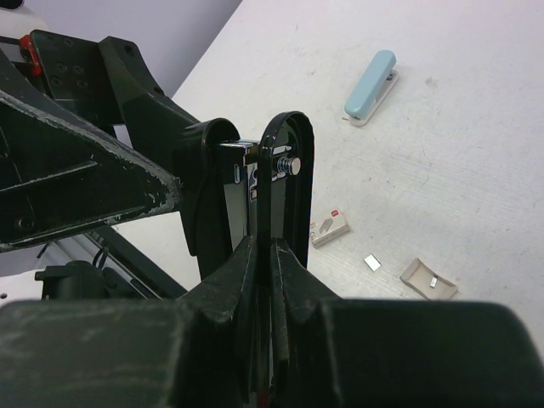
Please tell me the depth of point (512, 291) as seen from the camera.
Answer: 13 inches
Depth of point (92, 295) from the viewer?
Answer: 17 inches
From the camera's viewpoint, is point (185, 21) closer in than point (385, 89)?
Answer: Nope
What distance separates point (462, 211) from the camera?
Answer: 15 inches
